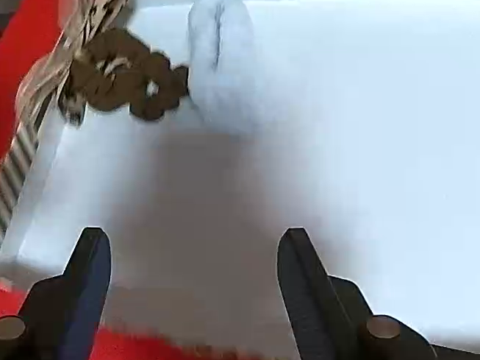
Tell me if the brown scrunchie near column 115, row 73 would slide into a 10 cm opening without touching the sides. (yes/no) yes
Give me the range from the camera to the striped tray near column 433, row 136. 21.5 cm, roughly.
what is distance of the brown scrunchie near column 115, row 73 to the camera The depth is 28.6 cm.
